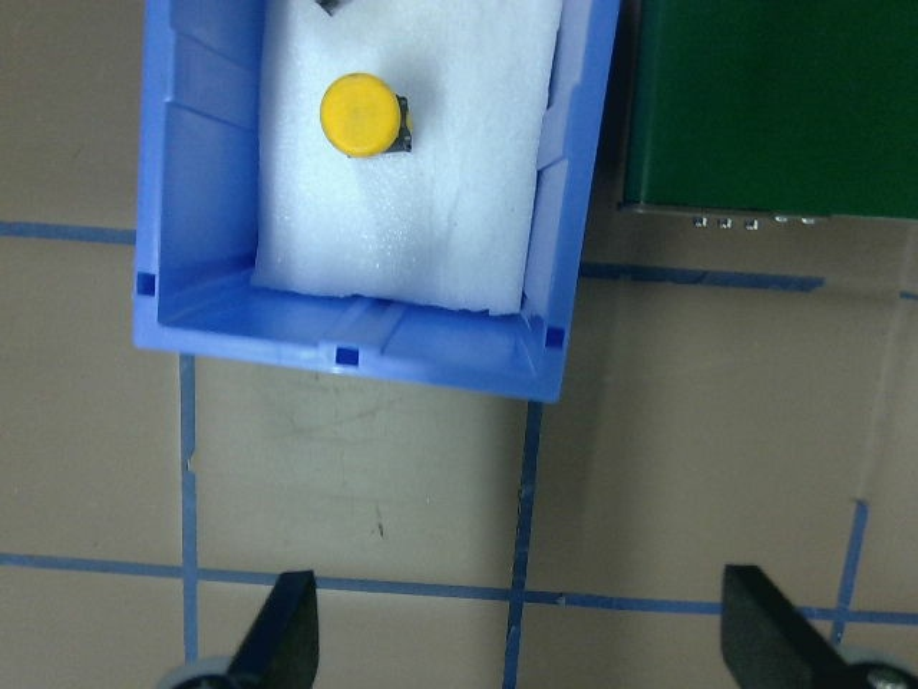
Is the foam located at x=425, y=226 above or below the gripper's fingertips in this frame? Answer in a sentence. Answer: In the frame, the foam located at x=425, y=226 is above the gripper's fingertips.
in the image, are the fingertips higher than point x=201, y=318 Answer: No.
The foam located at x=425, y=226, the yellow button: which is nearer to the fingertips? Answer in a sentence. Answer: Weighing the foam against the yellow button, the one closer to the hand is the yellow button.
